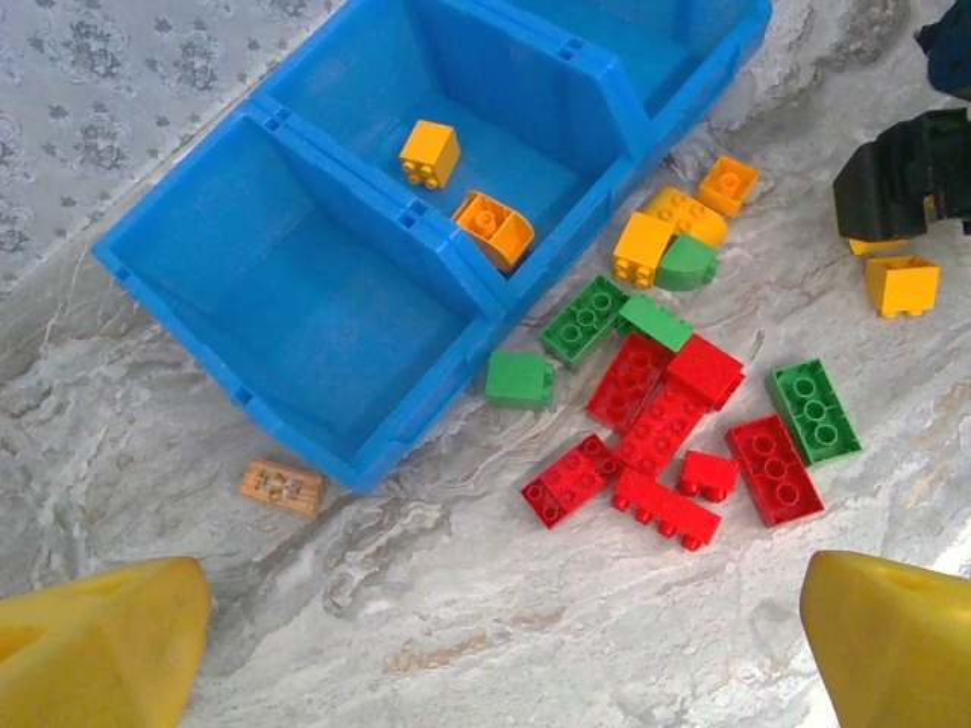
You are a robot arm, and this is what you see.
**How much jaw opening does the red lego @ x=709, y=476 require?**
33 mm

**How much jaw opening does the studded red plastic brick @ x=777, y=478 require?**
36 mm

